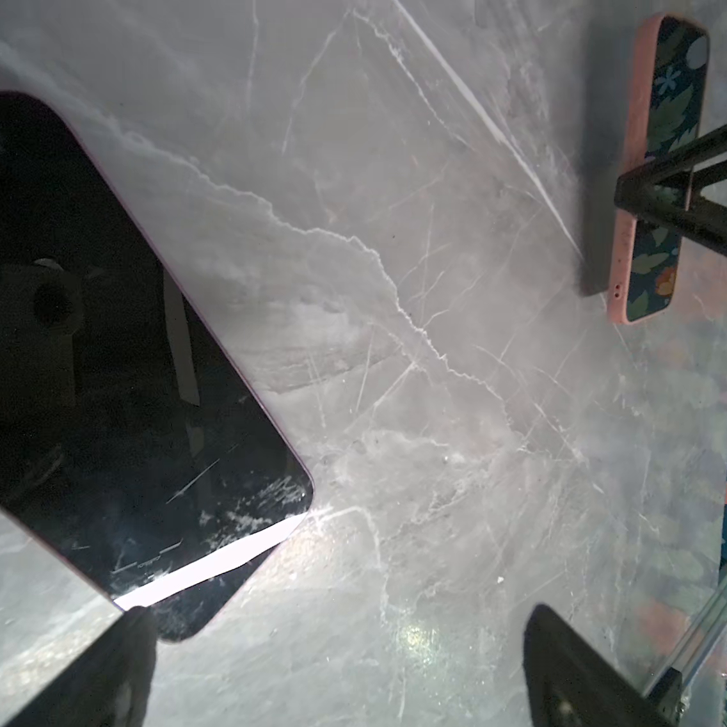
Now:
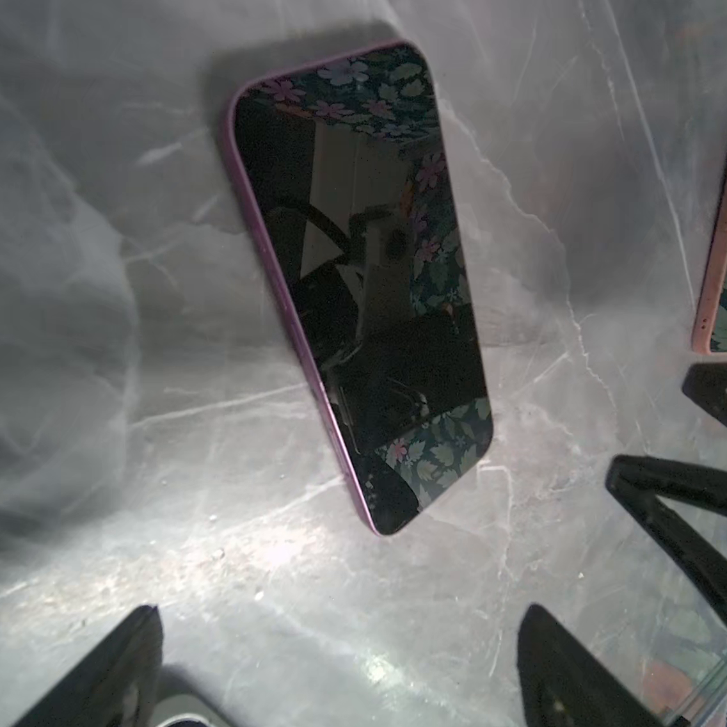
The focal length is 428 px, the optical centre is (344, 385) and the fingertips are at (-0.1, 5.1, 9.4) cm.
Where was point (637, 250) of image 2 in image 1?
[486, 226]
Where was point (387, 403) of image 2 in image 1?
[145, 506]
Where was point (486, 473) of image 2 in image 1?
[331, 522]
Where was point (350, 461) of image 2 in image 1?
[95, 583]
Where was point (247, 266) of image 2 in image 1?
out of view
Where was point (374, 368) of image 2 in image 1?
[91, 476]
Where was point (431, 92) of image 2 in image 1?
[76, 142]
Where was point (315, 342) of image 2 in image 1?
out of view
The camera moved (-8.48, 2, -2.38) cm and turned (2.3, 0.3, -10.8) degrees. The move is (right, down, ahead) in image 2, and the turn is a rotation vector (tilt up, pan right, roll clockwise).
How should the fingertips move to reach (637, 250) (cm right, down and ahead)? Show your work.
Same point in image 1: (486, 226)
Lens distortion: small
Without the rotation = (486, 226) rotated by (-2.3, -0.3, 10.8) degrees = (507, 274)
Parallax in x = 507 - 637 = -130 px
Pixels from centre = 507 - 344 = 163 px
Depth = (focal length * move right - pixels from centre * move ahead) / parallax = (428 * (-8.48) - 163 * (-2.38)) / (-130) = (-3629.44 - (-387.94)) / (-130) = -3241.5 / (-130) = 24.9 cm
Right of the camera ≈ 17.2 cm
Down from the camera ≈ -7.4 cm
Offset = (right, down, depth) - fingertips = (17.2, -7.4, 24.9) - (-0.1, 5.1, 9.4) = (17.3, -12.5, 15.5) cm
Between the fingers? no
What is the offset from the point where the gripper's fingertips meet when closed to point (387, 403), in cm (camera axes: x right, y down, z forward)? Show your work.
Same point in image 1: (145, 506)
Lens distortion: small
Without the rotation = (145, 506) rotated by (-2.3, -0.3, 10.8) degrees = (119, 485)
Parallax in x = 119 - 387 = -268 px
Pixels from centre = 119 - 344 = -225 px
Depth = (focal length * move right - pixels from centre * move ahead) / parallax = (428 * (-8.48) - (-225) * (-2.38)) / (-268) = (-3629.44 - 535.5) / (-268) = -4164.94 / (-268) = 15.5 cm
Right of the camera = (x - centre x) * depth / focal length = (387 - 344) * 15.5 / 428 = 1.6 cm
Down from the camera = (y - centre y) * depth / focal length = (403 - 385) * 15.5 / 428 = 0.7 cm
Offset = (right, down, depth) - fingertips = (1.6, 0.7, 15.5) - (-0.1, 5.1, 9.4) = (1.7, -4.4, 6.1) cm
Between the fingers? no
